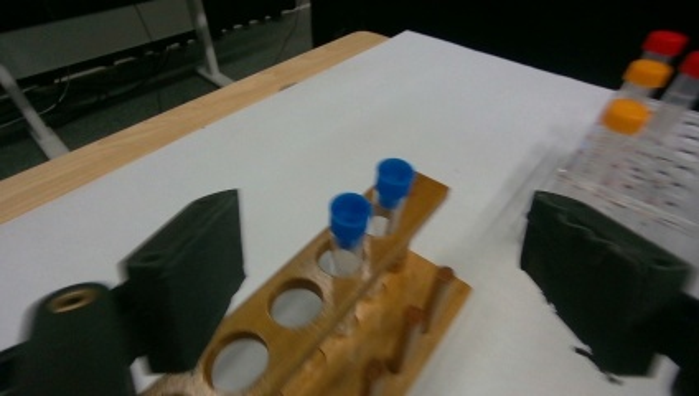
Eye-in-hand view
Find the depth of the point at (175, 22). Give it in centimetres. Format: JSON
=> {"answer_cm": 158.9}
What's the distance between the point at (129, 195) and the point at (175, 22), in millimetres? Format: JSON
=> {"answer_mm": 1607}
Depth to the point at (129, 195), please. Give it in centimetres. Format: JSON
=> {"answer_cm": 31.4}
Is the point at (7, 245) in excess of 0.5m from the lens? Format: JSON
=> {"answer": false}
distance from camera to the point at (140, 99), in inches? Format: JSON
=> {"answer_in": 65.4}
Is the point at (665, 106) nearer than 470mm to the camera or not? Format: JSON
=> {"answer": true}
